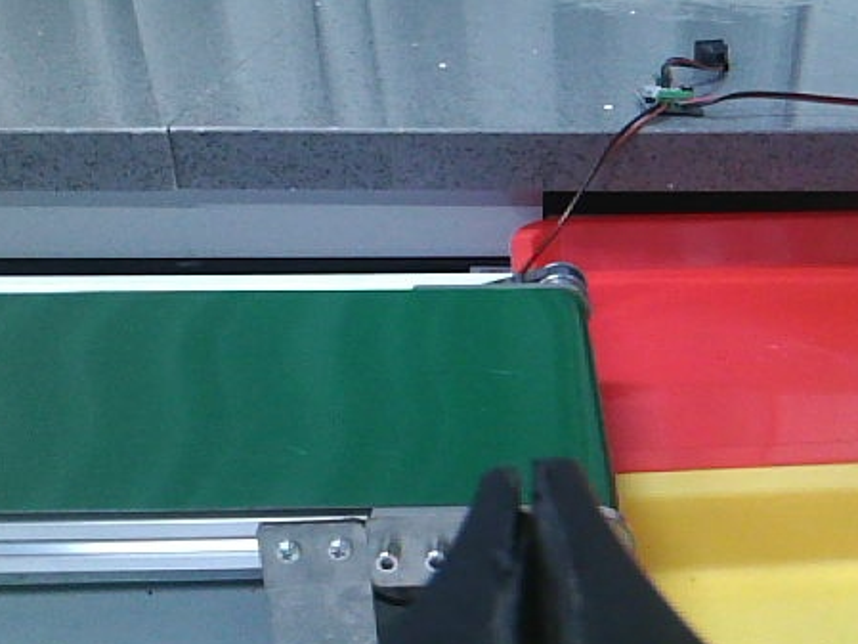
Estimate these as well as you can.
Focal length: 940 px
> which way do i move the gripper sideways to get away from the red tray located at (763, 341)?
Left
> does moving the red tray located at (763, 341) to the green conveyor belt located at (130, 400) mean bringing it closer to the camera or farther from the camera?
Closer
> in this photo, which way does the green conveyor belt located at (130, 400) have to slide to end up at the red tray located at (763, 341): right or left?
Right
